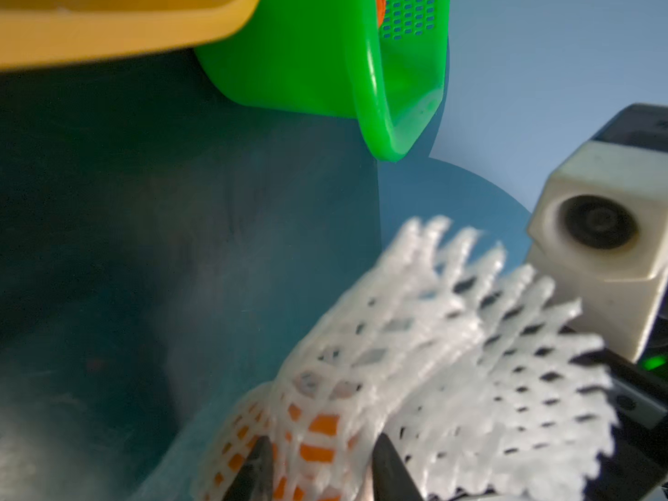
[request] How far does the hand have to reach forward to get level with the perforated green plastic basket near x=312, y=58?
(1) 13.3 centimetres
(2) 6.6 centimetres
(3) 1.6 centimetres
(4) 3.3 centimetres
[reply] (2)
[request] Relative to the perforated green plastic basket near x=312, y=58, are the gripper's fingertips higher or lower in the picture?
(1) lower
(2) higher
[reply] (1)
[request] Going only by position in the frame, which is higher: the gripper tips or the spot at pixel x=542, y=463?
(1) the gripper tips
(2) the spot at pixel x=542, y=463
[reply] (1)
